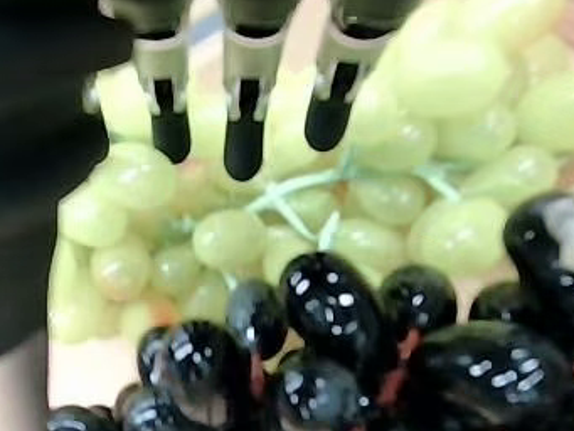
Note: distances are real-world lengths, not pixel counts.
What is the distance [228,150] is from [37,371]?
4.07 inches

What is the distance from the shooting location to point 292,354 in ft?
0.409

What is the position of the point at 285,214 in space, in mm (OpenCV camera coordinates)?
(-1, 0, 191)

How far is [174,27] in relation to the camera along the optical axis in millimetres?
122

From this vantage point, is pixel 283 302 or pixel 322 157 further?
pixel 322 157

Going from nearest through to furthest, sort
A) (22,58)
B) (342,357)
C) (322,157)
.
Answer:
(22,58)
(342,357)
(322,157)

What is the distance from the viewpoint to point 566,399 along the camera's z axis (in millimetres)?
115

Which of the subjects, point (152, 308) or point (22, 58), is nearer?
point (22, 58)

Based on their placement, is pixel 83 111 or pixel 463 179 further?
pixel 463 179

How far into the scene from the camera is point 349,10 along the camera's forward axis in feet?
0.347

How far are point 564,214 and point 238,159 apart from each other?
0.082 metres

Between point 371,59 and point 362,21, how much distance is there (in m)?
0.020

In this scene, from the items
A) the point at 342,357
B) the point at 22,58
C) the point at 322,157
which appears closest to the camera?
the point at 22,58

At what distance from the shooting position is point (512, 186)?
0.188 m

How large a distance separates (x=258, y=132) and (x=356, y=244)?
0.182 feet

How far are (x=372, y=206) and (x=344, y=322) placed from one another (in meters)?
0.068

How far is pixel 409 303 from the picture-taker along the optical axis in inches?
5.72

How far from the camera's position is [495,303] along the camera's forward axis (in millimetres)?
142

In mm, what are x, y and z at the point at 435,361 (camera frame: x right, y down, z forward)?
(32, 32, 124)

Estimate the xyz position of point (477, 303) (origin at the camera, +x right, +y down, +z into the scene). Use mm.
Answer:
(47, 23, 147)

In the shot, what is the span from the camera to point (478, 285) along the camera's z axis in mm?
182

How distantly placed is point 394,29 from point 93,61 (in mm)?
83

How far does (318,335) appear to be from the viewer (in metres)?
0.130
